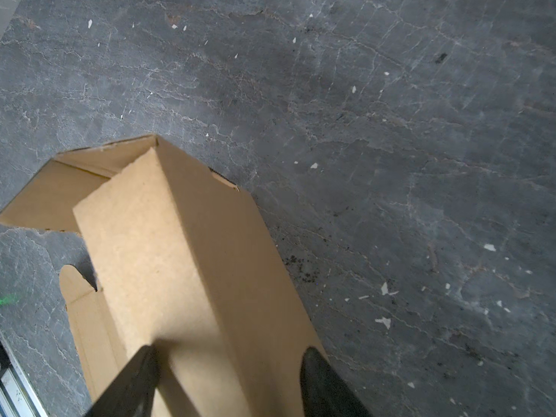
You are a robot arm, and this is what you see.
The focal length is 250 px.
What's the z-distance of point 106,351 from the camera in cm?
=> 22.6
Estimate the camera's range to point 513,169. (in cm)
=> 22.1
Tell me the distance from the camera to point 63,131. (in cm)
=> 28.5
Tell me the distance from the viewpoint to point 225,293. (in cm)
=> 9.4
how far away is point 298,9 from the camera in this shot
(in cm)
=> 25.2
Could you check if point 391,282 is closer to the camera than 10 centimeters? Return a boolean.
=> False
Tell me how far into the scene point 129,328 sits, measured from the camera. (in cm)
=> 8.6
